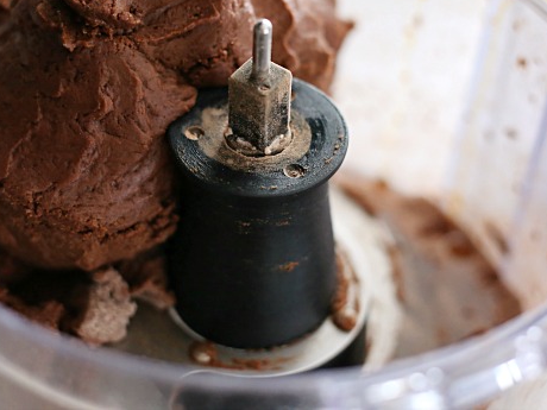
Determine whether the metal shaft seen at x=259, y=100 is wider than 3 cm. Write 1 for yes and 0 for no.
Answer: 0
Length of the metal shaft seen at x=259, y=100 (longest side) (centimetres)? Roughly is fine.
Answer: roughly 4 cm
What depth does the camera see the metal shaft seen at x=259, y=100 at (centimetres)? Roughly is fine.
Answer: roughly 38 cm
